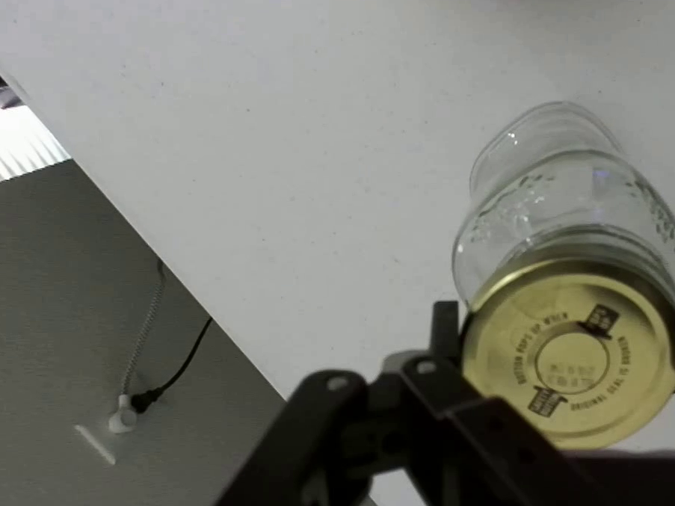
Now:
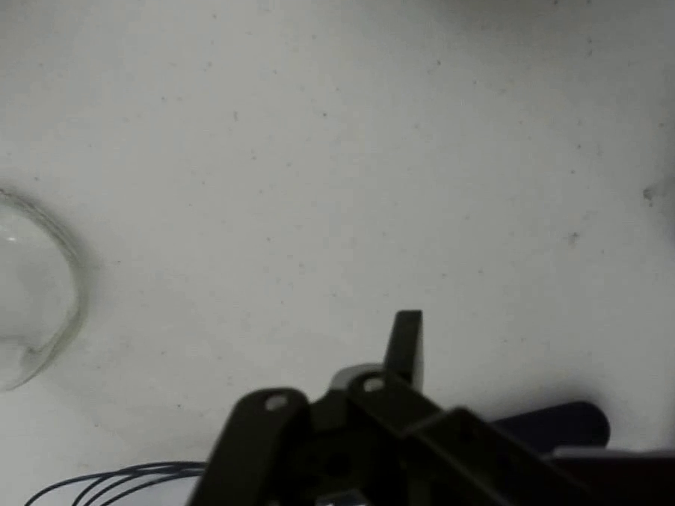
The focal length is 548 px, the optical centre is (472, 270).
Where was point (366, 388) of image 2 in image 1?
on the gripper
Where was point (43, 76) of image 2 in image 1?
[652, 26]
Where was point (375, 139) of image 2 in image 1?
out of view
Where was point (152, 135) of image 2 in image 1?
out of view
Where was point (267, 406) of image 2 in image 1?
on the gripper
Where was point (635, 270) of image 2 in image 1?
out of view
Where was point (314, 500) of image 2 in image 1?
on the gripper
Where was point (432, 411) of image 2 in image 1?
on the gripper
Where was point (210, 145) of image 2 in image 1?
out of view
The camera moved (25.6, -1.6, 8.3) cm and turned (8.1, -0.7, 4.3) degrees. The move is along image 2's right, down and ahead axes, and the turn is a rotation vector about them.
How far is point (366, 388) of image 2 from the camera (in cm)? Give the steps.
Match in image 1: it moves with the camera, so can't triangulate
Estimated depth ≈ 11.3 cm
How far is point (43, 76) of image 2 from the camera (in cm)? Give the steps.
Match in image 1: (652, 26)
Lens distortion: small
Corrected for the turn = (652, 26) rotated by (-8.1, 0.7, -4.3) degrees = (635, 101)
Disparity in x = 635 − 43 = 592 px
Pixels from centre = 635 − 472 = 163 px
Depth = (focal length × move right − pixels from centre × move ahead) ÷ disparity = (548 × 25.6 − 163 × 8.3) ÷ 592 = (14028.8 − 1352.9) ÷ 592 = 12675.9 ÷ 592 = 21.4 cm
